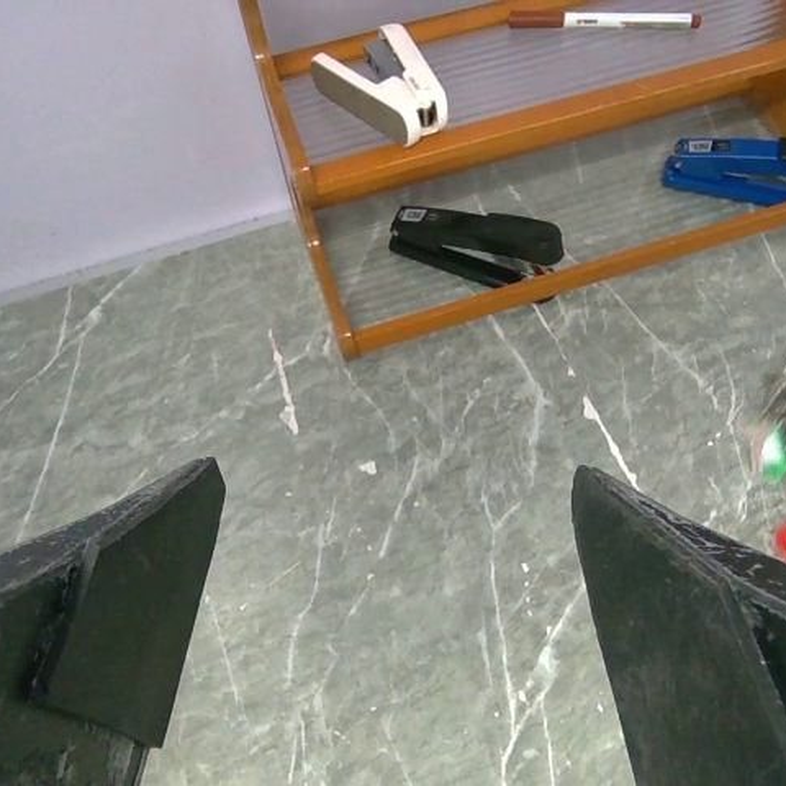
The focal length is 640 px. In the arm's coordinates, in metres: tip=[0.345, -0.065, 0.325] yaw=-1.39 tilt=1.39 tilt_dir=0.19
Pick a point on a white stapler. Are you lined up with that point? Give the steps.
White stapler: pixel (387, 84)
Spot straight below the gripper: (431, 662)
Gap right in the image ≈ -0.021 m
Gap up in the image ≈ 0.328 m
Image right, in the arm's axes = (cos(yaw), sin(yaw)) = (cos(-1.39), sin(-1.39)) = (0.180, -0.984)
Image up, in the arm's axes = (-sin(yaw), cos(yaw)) = (0.984, 0.180)
Move = gap right × image right + gap up × image up = -0.021 × (0.180, -0.984) + 0.328 × (0.984, 0.180) = (0.319, 0.080) m
Target = tip + move = (0.345, -0.065) + (0.319, 0.080) = (0.664, 0.015) m
Length of the move = √(0.319² + 0.080²) = 0.329 m
Lined up (within 0.02 m)? 0.329 ≥ 0.02, so no
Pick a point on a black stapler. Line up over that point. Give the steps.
Black stapler: pixel (477, 243)
Spot straight below the gripper: (431, 662)
Gap right in the image ≈ 0.043 m
Gap up in the image ≈ 0.317 m
Image right, in the arm's axes = (cos(yaw), sin(yaw)) = (cos(-1.39), sin(-1.39)) = (0.180, -0.984)
Image up, in the arm's axes = (-sin(yaw), cos(yaw)) = (0.984, 0.180)
Move = gap right × image right + gap up × image up = 0.043 × (0.180, -0.984) + 0.317 × (0.984, 0.180) = (0.320, 0.015) m
Target = tip + move = (0.345, -0.065) + (0.320, 0.015) = (0.665, -0.050) m
Length of the move = √(0.320² + 0.015²) = 0.320 m
Lined up before moving (within 0.02 m)? 0.320 ≥ 0.02, so no
